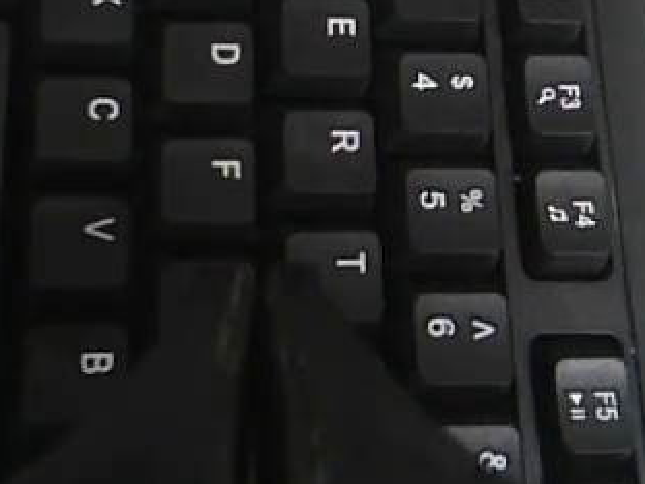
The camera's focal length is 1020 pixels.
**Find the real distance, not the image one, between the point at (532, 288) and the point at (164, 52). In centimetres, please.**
They're about 6.8 cm apart.

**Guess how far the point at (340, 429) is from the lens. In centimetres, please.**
The camera is 8.2 cm from the point at (340, 429).

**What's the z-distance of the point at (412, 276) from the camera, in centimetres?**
It's 16.1 cm away.

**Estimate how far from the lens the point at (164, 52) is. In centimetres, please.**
15.7 cm from the camera.

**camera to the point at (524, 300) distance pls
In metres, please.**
Estimated at 0.163 m.

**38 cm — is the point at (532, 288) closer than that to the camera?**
yes

